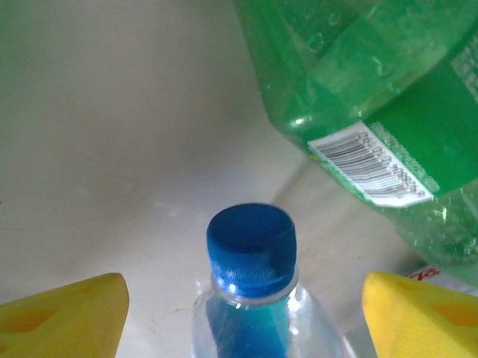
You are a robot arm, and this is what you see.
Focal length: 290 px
How far laterally do the gripper fingers have to travel to be aligned with the green bottle at pixel <367, 81> in centimeters? right: 2.5 centimeters
If I wanted my jaws lined up with the blue-labelled bottle at pixel <258, 242>, how far would I slide sideways in centimeters? right: 0.4 centimeters
